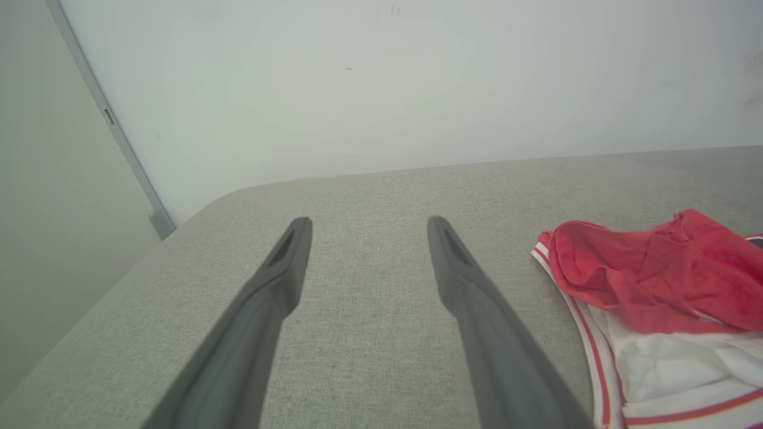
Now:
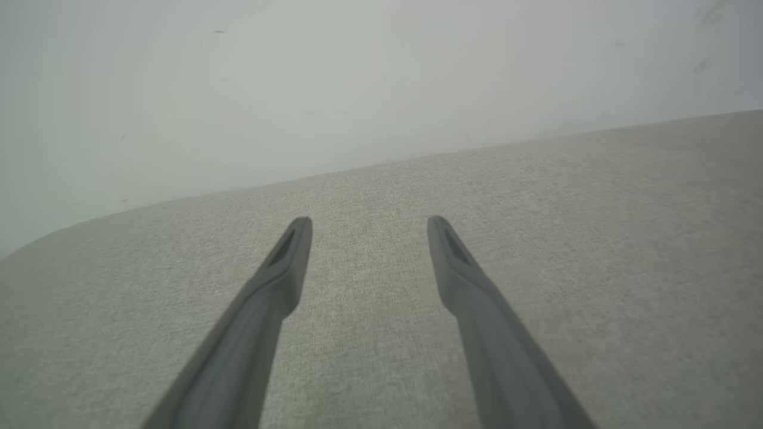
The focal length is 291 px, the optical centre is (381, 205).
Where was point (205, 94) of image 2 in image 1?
[334, 108]
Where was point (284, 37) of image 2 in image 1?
[393, 72]
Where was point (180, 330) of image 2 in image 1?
[353, 229]
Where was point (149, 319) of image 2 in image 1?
[335, 225]
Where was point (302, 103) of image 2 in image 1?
[398, 117]
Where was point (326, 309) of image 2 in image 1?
[426, 226]
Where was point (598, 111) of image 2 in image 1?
[645, 134]
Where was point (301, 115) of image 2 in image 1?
[397, 126]
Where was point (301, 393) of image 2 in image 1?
[417, 251]
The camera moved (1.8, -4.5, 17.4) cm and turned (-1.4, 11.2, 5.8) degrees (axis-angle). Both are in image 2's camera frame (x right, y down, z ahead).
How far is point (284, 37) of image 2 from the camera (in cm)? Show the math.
In image 1: (393, 72)
Lens distortion: small
Without the rotation = (393, 72) rotated by (1.4, -11.2, -5.8) degrees = (321, 63)
Parallax in x = 321 - 284 = 37 px
Pixels from centre = 321 - 381 = -60 px
Depth = (focal length * move right - pixels from centre * move ahead) / parallax = (291 * 1.8 - (-60) * 17.4) / 37 = (523.8 - (-1044)) / 37 = 1567.8 / 37 = 42.4 cm
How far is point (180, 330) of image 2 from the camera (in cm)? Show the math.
In image 1: (353, 229)
Lens distortion: small
Without the rotation = (353, 229) rotated by (1.4, -11.2, -5.8) degrees = (296, 228)
Parallax in x = 296 - 180 = 116 px
Pixels from centre = 296 - 381 = -85 px
Depth = (focal length * move right - pixels from centre * move ahead) / parallax = (291 * 1.8 - (-85) * 17.4) / 116 = (523.8 - (-1479)) / 116 = 2002.8 / 116 = 17.3 cm
